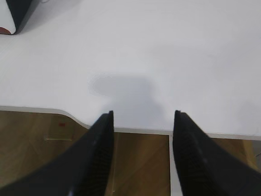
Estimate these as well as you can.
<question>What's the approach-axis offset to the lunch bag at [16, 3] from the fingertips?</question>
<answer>31.2 centimeters along the approach axis.</answer>
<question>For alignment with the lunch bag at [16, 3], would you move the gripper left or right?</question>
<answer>left</answer>
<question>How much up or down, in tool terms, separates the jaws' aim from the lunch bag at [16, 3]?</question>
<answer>Nudge it 3.5 centimeters up.</answer>
